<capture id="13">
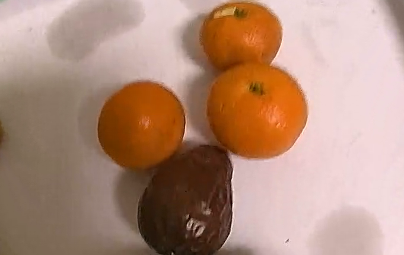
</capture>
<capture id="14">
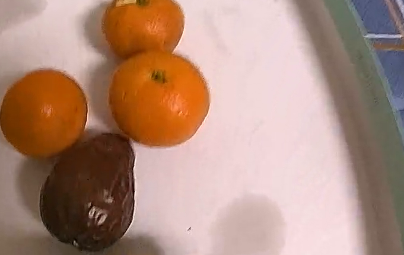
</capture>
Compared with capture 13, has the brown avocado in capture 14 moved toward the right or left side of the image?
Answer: left
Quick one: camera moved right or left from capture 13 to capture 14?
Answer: right
